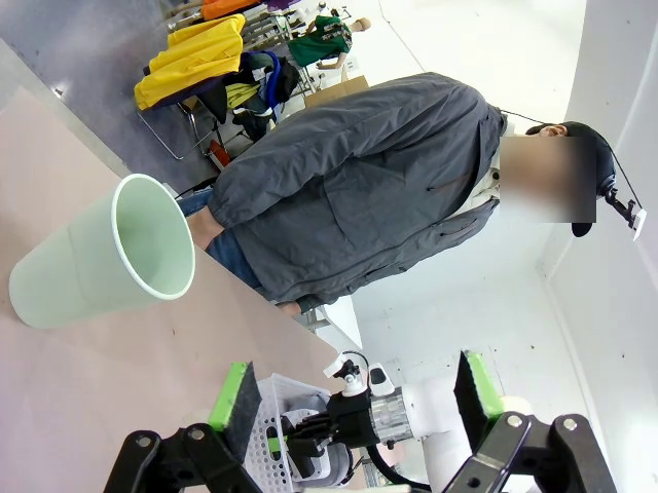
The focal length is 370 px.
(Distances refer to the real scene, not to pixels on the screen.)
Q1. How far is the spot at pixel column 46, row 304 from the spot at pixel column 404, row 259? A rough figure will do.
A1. 74 centimetres

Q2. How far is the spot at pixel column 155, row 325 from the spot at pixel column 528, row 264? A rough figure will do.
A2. 372 centimetres

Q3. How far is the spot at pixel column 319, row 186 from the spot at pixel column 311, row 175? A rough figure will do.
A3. 6 centimetres

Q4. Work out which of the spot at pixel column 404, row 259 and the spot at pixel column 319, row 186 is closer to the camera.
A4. The spot at pixel column 319, row 186

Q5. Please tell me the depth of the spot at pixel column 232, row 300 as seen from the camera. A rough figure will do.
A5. 65 centimetres

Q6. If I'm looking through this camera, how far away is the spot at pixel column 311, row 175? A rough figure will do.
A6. 66 centimetres

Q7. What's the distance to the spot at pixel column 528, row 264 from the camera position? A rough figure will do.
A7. 343 centimetres

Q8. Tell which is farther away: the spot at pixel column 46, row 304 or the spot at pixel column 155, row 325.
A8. The spot at pixel column 155, row 325

